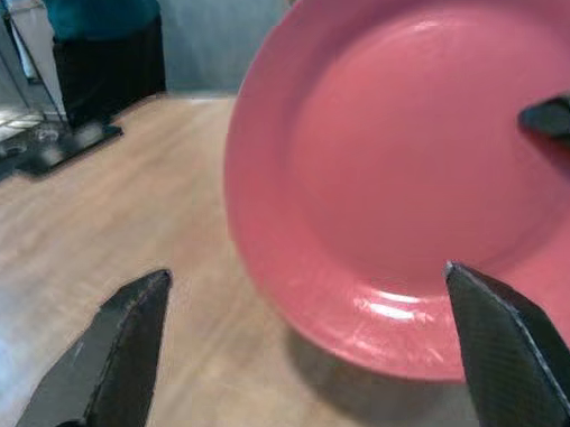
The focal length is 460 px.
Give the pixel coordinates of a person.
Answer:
[101, 33]

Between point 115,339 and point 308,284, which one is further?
point 308,284

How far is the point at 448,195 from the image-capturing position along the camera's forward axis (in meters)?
0.21

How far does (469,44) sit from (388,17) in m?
0.04

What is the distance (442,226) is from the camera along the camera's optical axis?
0.21 m

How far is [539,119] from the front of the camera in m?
0.19

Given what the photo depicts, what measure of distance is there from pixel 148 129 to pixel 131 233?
31.9 centimetres

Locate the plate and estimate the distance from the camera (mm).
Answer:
[432,168], 203 mm

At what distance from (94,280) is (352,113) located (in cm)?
25.4

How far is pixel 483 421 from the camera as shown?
0.09 meters

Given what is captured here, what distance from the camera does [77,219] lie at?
46.8cm

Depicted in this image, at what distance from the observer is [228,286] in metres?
0.31

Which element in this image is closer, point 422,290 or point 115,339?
point 115,339

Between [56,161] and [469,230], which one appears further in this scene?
[56,161]

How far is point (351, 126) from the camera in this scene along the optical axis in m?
0.21

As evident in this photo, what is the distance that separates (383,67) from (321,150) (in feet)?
0.15

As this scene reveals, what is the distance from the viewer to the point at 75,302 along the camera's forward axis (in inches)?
13.31

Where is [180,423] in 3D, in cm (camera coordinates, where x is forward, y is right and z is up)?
(22.5, -5.3, -10.5)

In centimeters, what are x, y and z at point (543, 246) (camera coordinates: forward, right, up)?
(19.0, 10.5, -1.3)
